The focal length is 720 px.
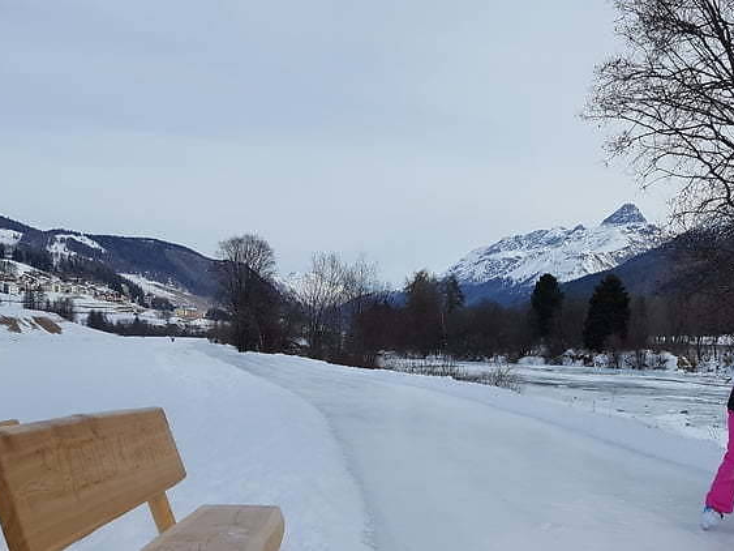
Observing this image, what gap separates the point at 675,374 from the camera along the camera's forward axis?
47.6 meters

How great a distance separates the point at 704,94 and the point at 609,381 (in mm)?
29550

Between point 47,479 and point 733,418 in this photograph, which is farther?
point 733,418

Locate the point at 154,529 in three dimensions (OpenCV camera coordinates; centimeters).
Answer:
(-141, 168, 474)

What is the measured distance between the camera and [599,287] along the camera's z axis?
67531 mm

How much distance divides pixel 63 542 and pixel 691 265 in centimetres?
1086

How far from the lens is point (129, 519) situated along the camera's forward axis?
4951 millimetres

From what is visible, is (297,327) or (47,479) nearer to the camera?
(47,479)

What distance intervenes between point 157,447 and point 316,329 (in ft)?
203

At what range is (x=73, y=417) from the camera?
218cm

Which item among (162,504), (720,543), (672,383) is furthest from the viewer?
(672,383)

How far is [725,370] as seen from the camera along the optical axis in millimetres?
44628

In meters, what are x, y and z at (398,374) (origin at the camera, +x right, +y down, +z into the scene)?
(0.97, 3.07, 22.46)

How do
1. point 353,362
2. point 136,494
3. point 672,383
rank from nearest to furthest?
point 136,494 < point 672,383 < point 353,362

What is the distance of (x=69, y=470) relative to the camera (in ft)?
6.80

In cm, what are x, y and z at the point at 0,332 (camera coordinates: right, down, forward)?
(-3213, 497, 6253)

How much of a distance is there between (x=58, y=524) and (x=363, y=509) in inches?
149

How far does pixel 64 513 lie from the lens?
6.50 feet

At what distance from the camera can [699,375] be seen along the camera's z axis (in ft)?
149

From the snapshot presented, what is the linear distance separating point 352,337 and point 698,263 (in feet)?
150

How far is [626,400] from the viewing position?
25793 mm

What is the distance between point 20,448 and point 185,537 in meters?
0.90

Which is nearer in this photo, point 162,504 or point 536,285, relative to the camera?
point 162,504
